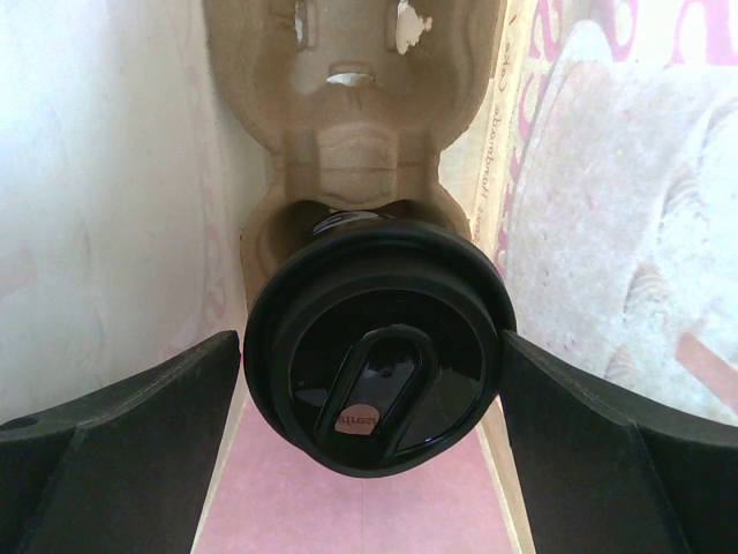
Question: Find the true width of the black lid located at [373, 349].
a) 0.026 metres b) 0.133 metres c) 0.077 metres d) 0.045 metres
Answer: c)

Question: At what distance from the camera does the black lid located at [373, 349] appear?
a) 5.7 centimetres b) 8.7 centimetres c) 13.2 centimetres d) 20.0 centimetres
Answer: c)

